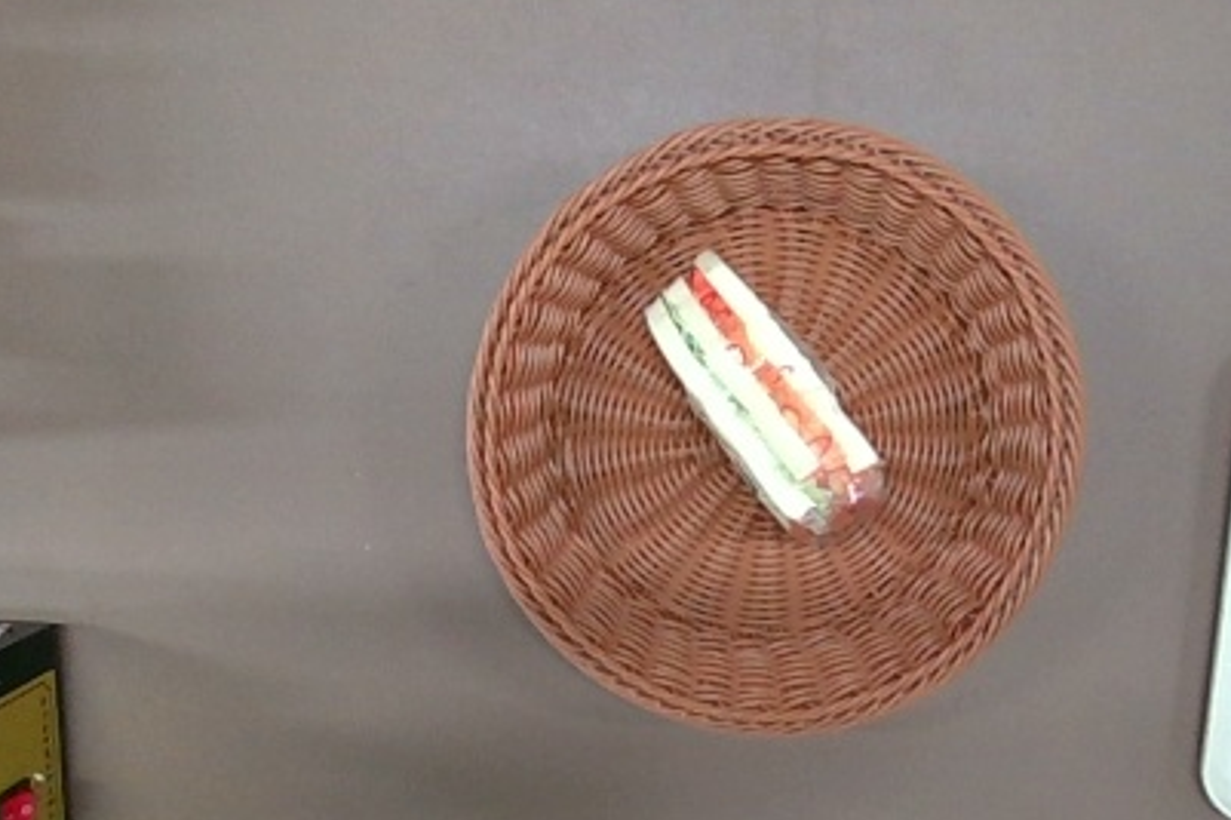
Q: How wide do my fingers need to spread to hold the sandwich in metres?
A: Around 0.051 m across.
Q: Estimate the camera's range to the sandwich. [metres]
A: About 0.523 m.
